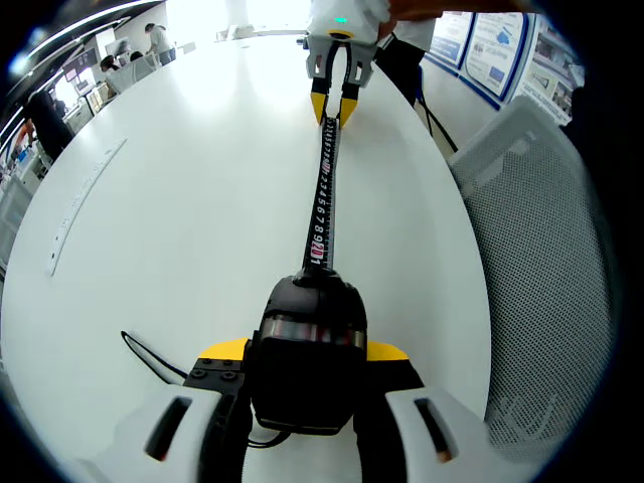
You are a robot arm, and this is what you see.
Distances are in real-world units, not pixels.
Between the spot at (290, 182) and the spot at (421, 330), the distance is 0.183 metres.
A straight line from the spot at (391, 221) to the spot at (440, 272) would be 0.068 metres long.
The vector from the spot at (429, 150) to the spot at (165, 375) has a length of 0.412 metres.
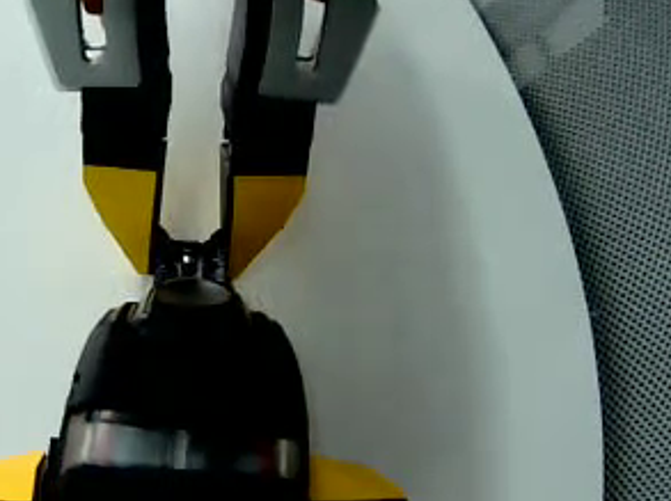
Between the spot at (69, 35) and the spot at (372, 14), the distance is 0.073 metres.
A straight line from the spot at (14, 81) to the spot at (195, 454) would be 0.184 metres long.
The vector from the spot at (250, 245) to the spot at (62, 259) has a length of 0.065 metres.
